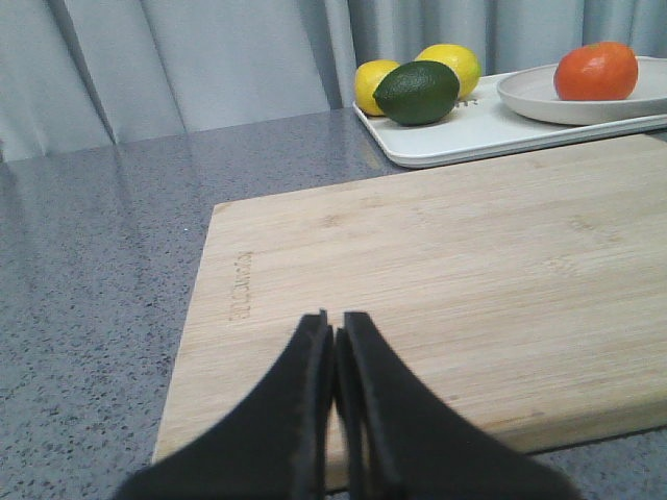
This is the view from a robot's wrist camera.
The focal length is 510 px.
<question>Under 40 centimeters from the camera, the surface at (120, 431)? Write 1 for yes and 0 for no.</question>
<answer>1</answer>
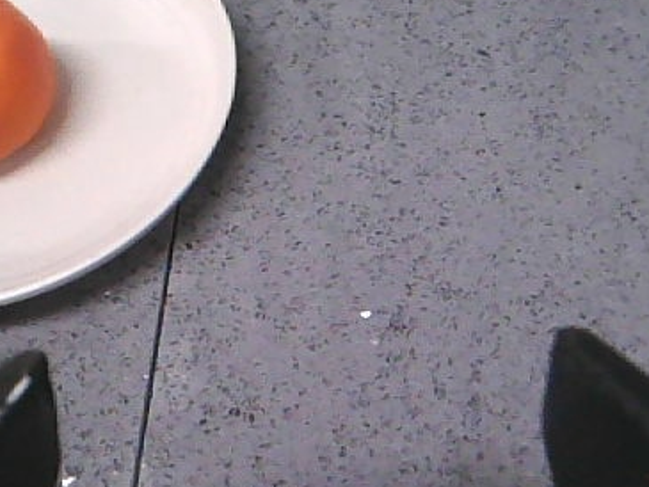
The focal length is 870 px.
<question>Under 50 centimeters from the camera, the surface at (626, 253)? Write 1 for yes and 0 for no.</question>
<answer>1</answer>
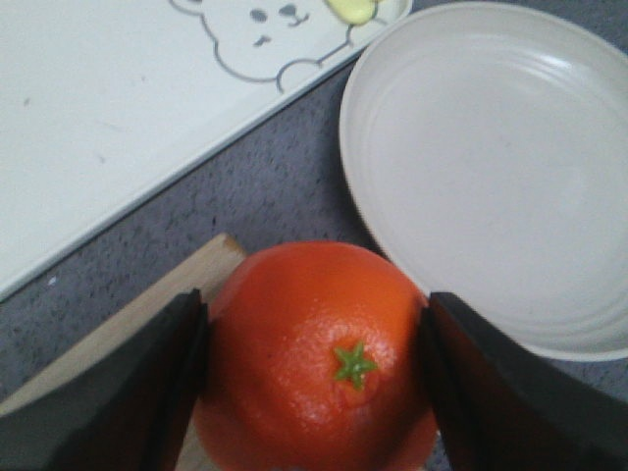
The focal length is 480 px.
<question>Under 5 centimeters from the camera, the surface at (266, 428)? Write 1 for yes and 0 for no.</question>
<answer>0</answer>
